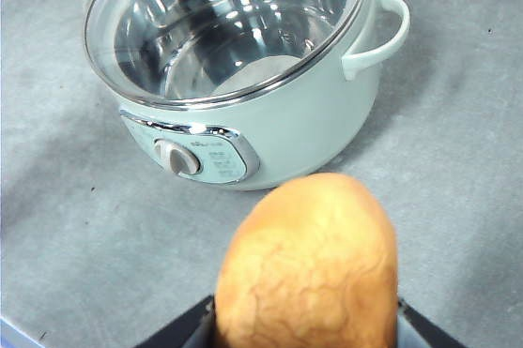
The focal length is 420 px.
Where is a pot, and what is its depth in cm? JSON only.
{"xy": [282, 113], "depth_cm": 32.1}
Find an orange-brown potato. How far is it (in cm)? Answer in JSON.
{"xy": [305, 301], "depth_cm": 9.6}
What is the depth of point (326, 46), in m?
0.305
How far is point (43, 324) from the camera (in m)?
0.401
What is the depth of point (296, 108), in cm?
32.3
